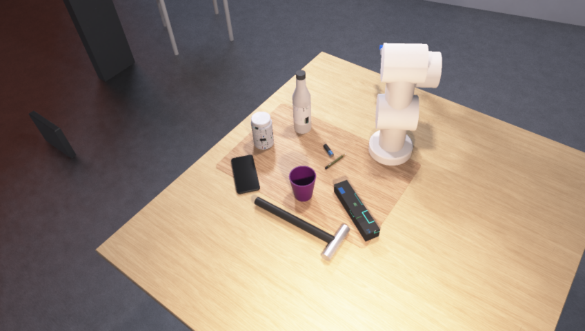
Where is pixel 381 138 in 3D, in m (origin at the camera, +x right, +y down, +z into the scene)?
(0.276, -0.082, 1.387)

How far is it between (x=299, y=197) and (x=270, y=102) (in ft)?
1.529

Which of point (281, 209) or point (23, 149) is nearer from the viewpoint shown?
point (281, 209)

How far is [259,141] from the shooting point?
1.445 meters

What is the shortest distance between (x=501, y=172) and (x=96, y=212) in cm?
175.4

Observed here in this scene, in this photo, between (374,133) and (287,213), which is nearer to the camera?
(287,213)

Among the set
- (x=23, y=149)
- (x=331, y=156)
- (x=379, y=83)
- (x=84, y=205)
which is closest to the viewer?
(x=331, y=156)

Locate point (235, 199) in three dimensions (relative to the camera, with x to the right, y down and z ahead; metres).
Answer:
(-0.171, 0.103, 1.349)

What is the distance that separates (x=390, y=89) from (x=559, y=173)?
595 mm

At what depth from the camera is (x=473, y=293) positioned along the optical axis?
1122 millimetres

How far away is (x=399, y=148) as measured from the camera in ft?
4.573

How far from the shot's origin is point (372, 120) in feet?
5.082

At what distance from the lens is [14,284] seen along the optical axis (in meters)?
1.898

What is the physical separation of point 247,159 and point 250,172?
0.055 meters

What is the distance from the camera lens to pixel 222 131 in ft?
8.054

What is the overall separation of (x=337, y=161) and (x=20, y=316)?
4.708 feet

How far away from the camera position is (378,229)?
1214mm

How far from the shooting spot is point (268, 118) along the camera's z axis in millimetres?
1408

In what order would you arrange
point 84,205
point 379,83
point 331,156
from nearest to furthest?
1. point 331,156
2. point 379,83
3. point 84,205

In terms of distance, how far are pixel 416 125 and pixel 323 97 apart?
44.7 centimetres

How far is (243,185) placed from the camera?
1.371 m

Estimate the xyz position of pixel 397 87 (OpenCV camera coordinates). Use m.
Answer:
(0.289, -0.215, 1.231)

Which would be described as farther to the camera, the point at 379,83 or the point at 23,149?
the point at 23,149
